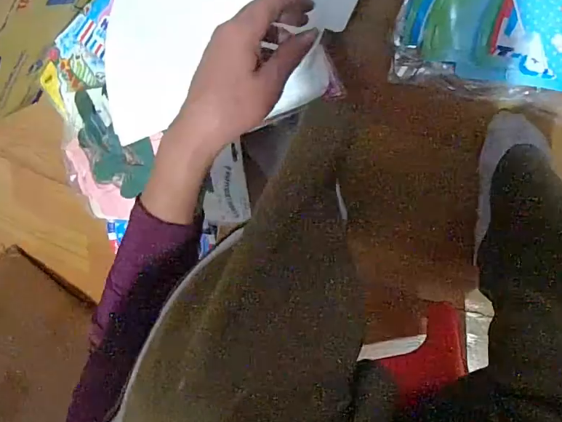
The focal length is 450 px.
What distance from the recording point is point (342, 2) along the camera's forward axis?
0.382 m

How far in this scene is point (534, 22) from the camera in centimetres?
38.4

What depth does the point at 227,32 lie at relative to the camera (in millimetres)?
294

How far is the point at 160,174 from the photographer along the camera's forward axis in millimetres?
315

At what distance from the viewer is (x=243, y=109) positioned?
30.1cm
